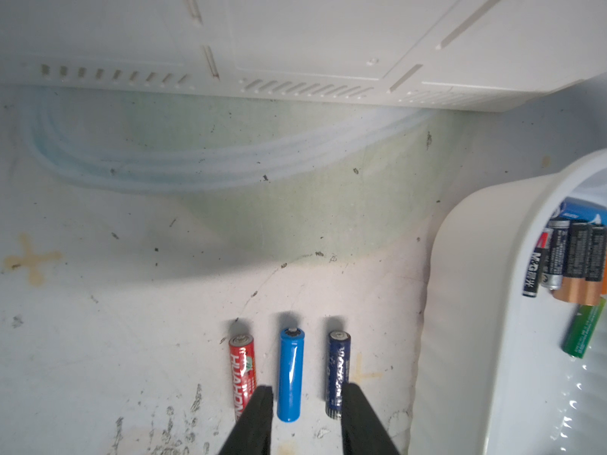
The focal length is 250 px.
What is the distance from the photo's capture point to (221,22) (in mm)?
76

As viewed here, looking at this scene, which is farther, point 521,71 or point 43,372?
point 43,372

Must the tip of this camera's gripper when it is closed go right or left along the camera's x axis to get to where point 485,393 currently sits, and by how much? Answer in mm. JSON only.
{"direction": "right", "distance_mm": 72}

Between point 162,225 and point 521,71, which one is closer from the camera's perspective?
point 521,71

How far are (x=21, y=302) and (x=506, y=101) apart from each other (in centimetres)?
26.4

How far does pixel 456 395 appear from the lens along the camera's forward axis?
117mm

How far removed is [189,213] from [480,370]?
15.0cm

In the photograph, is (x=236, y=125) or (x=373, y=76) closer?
(x=373, y=76)

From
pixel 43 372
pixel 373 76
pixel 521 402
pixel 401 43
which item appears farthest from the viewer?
pixel 521 402

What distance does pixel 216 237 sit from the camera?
13.6 cm

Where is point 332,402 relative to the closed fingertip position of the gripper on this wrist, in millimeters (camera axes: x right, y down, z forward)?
(16, 41, 53)

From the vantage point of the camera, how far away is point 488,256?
10.4 cm

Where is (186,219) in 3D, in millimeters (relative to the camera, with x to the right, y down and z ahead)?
(-60, -3, 133)

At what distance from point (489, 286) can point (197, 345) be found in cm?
14.6

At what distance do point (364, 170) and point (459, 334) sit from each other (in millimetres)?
91

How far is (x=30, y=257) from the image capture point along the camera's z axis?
0.124 m

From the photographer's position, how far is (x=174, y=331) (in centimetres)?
13.8

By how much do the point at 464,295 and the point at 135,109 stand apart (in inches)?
6.89

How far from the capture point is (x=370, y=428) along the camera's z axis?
6.5cm

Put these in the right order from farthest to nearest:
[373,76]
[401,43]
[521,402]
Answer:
1. [521,402]
2. [373,76]
3. [401,43]

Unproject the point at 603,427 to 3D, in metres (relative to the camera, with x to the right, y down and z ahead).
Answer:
(0.210, 0.130, 0.167)

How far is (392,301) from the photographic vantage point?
156 mm

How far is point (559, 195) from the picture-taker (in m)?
0.090

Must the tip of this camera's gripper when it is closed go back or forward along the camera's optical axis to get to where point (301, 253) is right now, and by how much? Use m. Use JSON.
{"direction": "forward", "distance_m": 0.051}

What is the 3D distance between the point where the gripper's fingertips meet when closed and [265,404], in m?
0.020

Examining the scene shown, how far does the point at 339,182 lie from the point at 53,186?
0.139 m

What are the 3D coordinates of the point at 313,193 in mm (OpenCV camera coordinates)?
(5, -17, 141)
